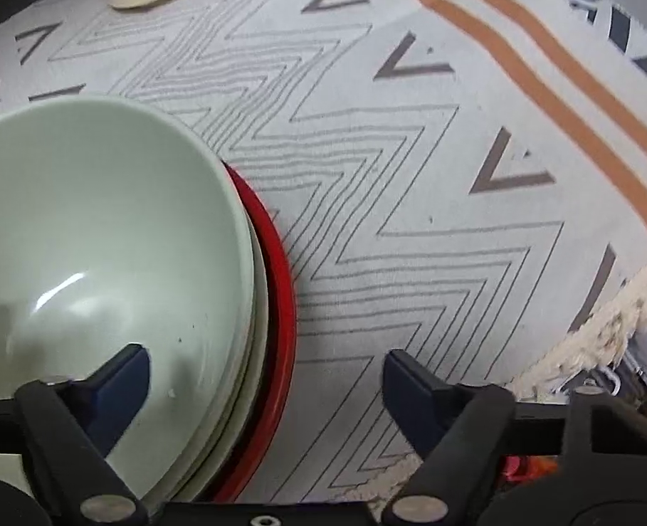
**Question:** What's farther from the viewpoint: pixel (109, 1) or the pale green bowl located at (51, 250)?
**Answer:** pixel (109, 1)

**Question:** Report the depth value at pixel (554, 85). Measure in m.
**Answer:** 0.279

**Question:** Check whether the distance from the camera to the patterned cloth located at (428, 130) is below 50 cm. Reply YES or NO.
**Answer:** YES

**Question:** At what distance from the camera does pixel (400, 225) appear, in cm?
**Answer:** 25.1

